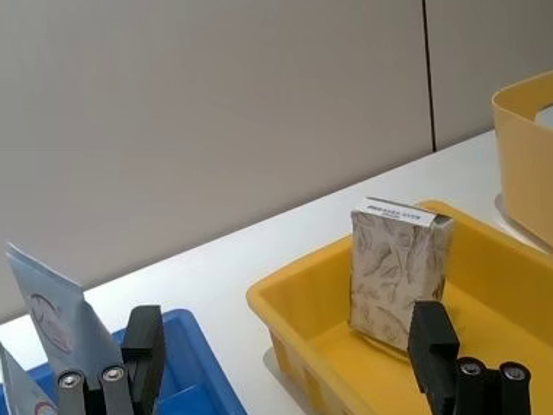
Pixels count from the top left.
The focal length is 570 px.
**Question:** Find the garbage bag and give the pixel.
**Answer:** I'd need a view that shows the garbage bag, and this one doesn't.

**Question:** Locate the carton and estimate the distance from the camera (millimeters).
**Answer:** (x=395, y=276), 394 mm

